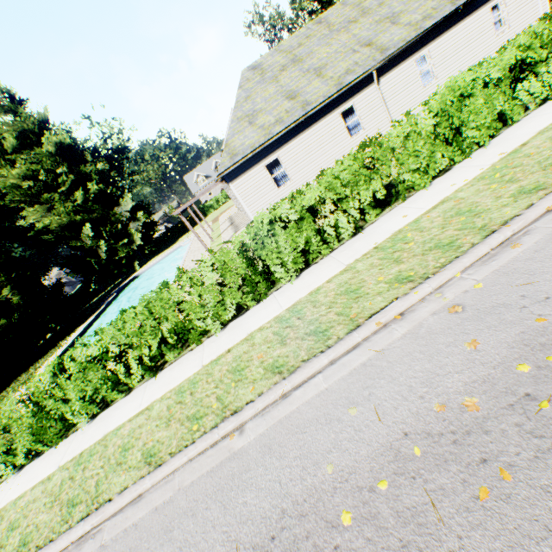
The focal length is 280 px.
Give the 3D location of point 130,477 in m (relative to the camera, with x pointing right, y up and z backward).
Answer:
(-2.43, -3.37, -4.62)

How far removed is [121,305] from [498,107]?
31772 millimetres

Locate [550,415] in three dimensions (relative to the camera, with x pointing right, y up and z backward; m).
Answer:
(2.38, -1.21, -2.39)

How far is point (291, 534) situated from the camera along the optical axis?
109 inches

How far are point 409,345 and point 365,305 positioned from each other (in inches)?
44.3

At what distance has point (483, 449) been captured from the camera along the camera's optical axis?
2455 mm

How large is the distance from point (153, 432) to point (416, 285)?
17.9 feet

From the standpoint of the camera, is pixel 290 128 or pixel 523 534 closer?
pixel 523 534

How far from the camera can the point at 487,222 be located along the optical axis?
15.5 feet

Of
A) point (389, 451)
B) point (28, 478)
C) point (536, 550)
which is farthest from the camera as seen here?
point (28, 478)

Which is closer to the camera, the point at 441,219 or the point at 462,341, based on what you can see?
the point at 462,341

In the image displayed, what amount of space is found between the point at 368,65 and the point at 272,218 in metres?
13.5

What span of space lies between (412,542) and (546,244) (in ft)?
13.3

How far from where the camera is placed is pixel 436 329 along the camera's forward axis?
372 centimetres

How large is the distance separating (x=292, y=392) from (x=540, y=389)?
9.46ft

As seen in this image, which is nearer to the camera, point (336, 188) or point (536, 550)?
point (536, 550)

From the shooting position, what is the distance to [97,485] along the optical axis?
4957mm

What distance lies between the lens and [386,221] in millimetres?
6938

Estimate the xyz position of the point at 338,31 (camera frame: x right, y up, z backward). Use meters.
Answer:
(3.77, 14.73, -16.62)

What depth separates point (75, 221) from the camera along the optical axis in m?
34.6

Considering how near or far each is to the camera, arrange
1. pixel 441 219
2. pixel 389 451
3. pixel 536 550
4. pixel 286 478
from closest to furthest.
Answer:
pixel 536 550, pixel 389 451, pixel 286 478, pixel 441 219

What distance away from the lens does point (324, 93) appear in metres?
14.7

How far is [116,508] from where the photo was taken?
14.2ft
